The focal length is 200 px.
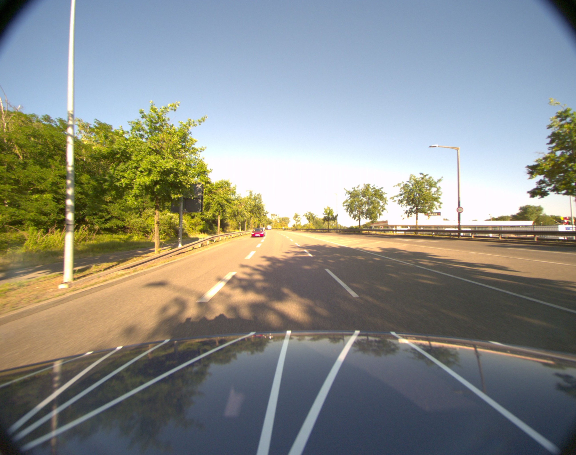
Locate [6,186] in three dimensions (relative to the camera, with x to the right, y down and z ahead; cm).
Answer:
(-1842, -280, 1318)

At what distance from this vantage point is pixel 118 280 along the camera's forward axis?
20.6ft

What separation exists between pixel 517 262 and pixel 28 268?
62.6ft

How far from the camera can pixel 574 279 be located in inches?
221

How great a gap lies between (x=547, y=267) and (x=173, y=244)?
22.6m

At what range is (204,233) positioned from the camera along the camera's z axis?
106ft

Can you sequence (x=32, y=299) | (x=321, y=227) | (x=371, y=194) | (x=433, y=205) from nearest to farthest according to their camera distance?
1. (x=32, y=299)
2. (x=433, y=205)
3. (x=371, y=194)
4. (x=321, y=227)

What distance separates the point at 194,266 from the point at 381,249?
11.1 metres

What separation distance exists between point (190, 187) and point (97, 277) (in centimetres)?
682

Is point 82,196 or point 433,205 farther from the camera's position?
point 433,205

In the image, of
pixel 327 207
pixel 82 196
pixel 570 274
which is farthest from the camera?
pixel 327 207

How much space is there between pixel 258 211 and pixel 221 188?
2541 centimetres

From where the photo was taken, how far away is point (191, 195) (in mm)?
12329

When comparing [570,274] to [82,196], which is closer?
[570,274]

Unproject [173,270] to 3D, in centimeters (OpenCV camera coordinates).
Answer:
(-489, 170, 854)

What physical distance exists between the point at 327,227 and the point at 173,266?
50.2 meters

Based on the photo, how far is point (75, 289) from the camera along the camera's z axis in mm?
5355

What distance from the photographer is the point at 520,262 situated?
8.00 m

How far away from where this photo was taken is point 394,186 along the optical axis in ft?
77.6

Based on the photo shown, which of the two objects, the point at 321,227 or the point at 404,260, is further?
the point at 321,227

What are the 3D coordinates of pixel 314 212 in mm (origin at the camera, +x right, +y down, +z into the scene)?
(7761, -5123, 61072)

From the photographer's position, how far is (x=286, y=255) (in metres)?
11.9

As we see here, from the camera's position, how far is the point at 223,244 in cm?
1846
